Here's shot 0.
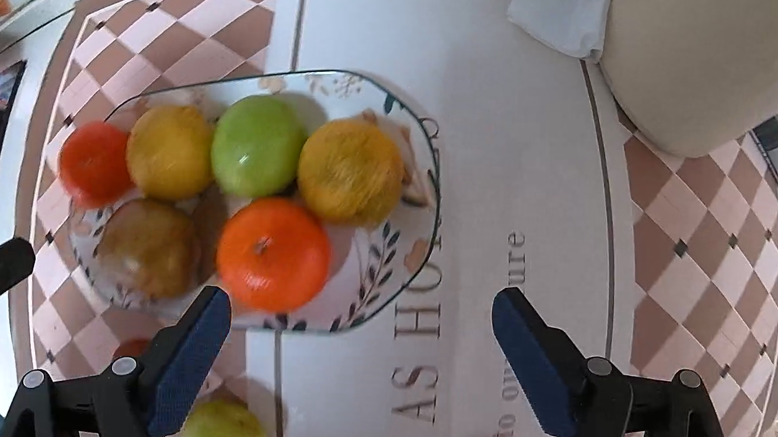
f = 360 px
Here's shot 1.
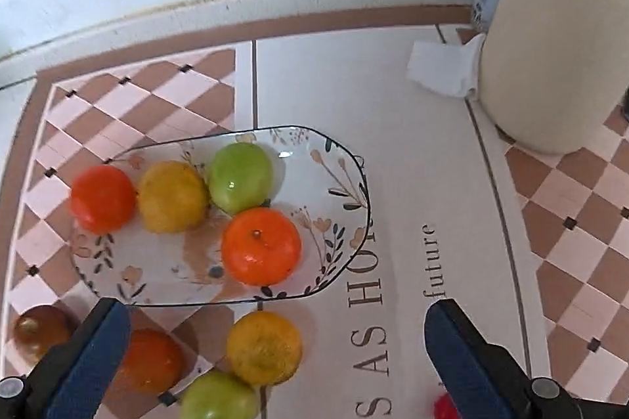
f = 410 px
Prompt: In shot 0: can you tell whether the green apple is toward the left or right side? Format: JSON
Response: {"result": "left"}

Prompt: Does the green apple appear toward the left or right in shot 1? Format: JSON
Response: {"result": "left"}

